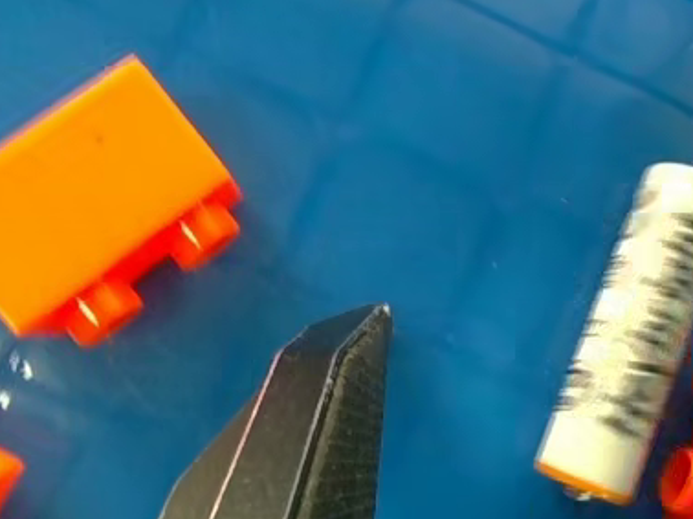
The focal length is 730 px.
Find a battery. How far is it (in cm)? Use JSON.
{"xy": [600, 431], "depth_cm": 11.1}
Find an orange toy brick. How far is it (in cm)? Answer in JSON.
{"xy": [109, 187], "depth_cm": 9.6}
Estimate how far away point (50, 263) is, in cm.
9.3
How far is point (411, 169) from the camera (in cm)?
12.1
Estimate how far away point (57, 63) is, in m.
0.111
